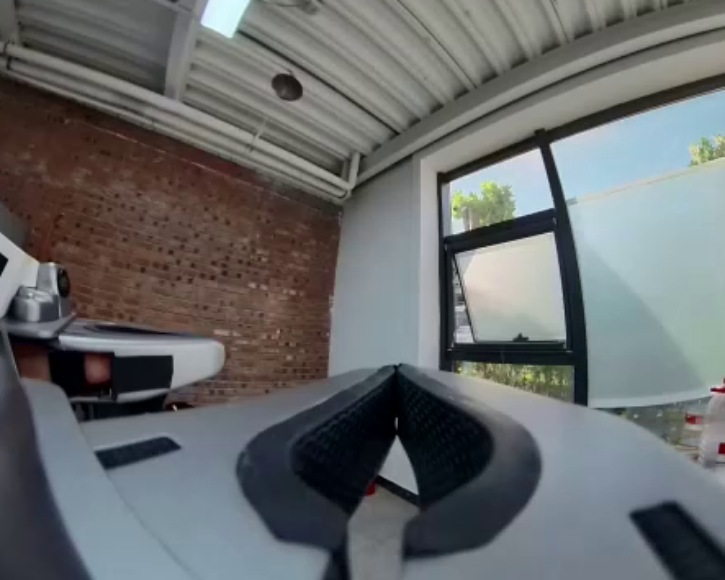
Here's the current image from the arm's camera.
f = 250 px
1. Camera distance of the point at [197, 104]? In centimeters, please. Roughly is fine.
160 cm
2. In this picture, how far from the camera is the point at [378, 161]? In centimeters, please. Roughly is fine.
206 cm
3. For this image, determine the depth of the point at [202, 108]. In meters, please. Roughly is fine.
1.65 m
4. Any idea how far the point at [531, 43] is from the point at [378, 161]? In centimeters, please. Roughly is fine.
154 cm
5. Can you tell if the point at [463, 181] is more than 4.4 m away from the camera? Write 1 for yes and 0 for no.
0
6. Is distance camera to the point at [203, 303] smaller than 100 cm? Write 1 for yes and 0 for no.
0
